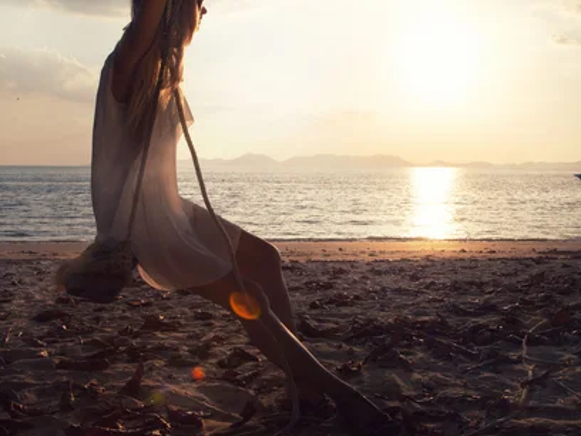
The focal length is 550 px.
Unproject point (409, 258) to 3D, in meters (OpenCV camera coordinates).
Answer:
(2.94, 1.00, 13.56)

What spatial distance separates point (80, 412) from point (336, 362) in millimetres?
2029

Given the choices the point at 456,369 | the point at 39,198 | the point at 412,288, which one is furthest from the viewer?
the point at 39,198

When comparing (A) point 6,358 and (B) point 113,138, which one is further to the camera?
(A) point 6,358

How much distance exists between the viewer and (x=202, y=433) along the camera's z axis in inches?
132

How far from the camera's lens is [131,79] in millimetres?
2994

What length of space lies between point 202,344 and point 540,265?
8.20 metres

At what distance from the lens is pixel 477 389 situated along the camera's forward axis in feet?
13.0

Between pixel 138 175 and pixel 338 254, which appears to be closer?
pixel 138 175

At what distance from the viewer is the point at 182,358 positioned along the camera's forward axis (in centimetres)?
479

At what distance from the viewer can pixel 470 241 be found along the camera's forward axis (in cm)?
2042

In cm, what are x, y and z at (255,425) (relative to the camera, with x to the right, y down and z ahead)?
(-21, 127, 343)

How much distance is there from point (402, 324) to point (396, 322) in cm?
7

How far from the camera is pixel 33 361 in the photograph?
4.65m

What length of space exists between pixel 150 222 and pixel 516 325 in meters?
4.01

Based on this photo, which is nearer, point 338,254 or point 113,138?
point 113,138

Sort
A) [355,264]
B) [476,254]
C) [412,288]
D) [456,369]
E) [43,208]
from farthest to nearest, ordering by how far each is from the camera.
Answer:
1. [43,208]
2. [476,254]
3. [355,264]
4. [412,288]
5. [456,369]

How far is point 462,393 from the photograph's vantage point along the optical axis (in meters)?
3.89

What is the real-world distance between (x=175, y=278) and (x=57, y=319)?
145 inches

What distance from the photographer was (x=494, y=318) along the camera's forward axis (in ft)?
19.9

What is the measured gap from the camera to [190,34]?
10.5ft

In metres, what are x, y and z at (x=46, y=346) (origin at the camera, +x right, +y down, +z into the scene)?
(-2.20, 1.16, 5.11)

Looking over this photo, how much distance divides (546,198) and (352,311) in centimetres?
6331
